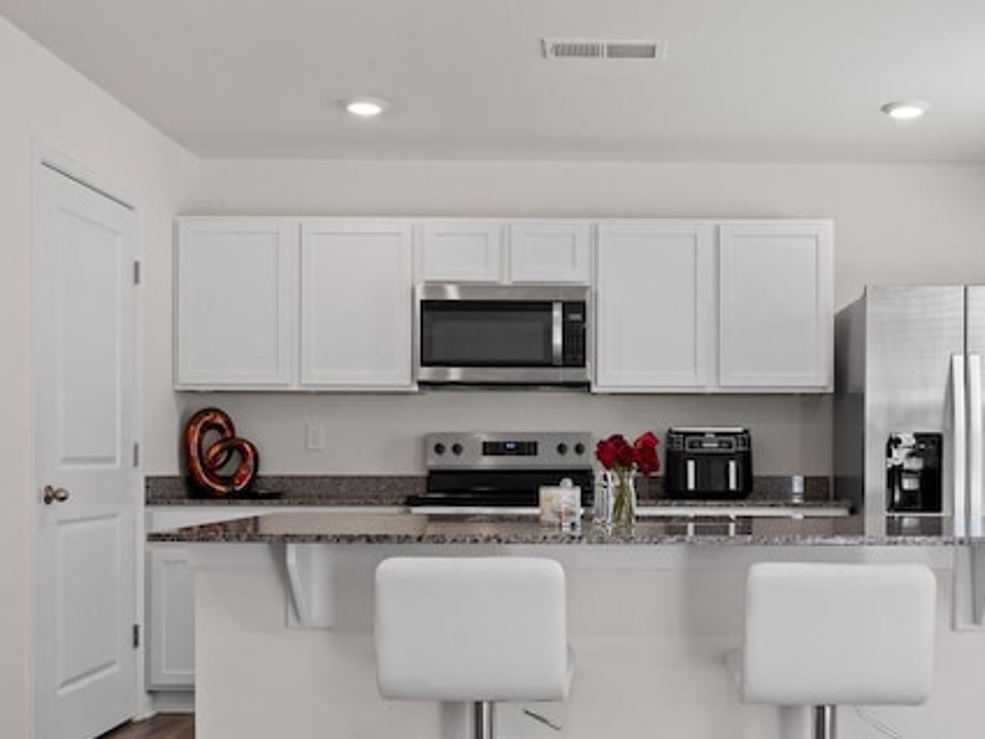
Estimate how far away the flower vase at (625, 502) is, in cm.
283.0
